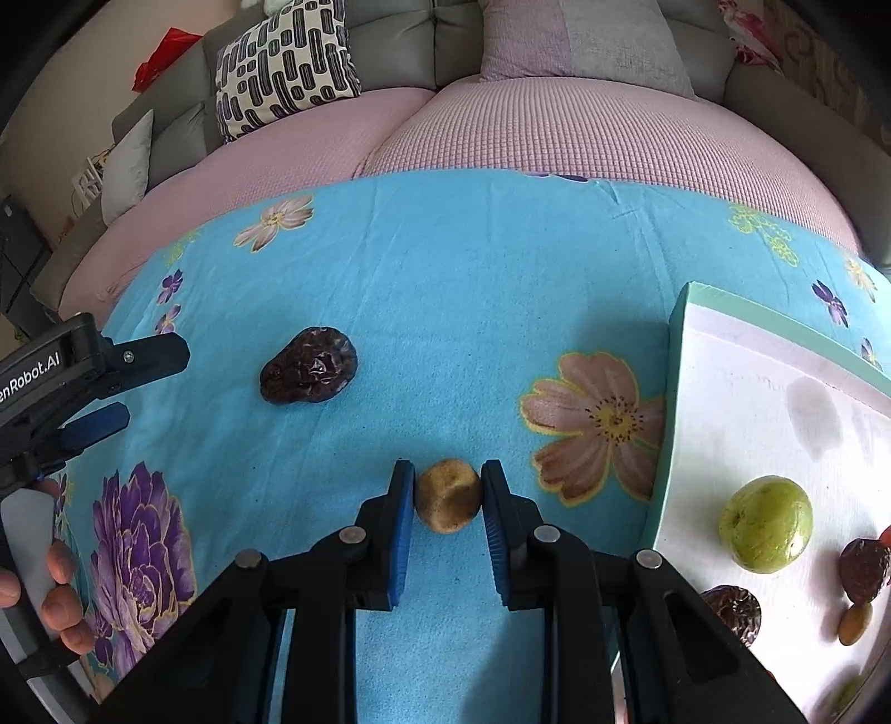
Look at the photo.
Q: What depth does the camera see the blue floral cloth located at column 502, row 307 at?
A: 176 millimeters
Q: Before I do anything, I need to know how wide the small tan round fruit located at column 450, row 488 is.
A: 24 millimeters
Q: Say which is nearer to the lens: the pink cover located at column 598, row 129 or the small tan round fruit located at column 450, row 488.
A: the small tan round fruit
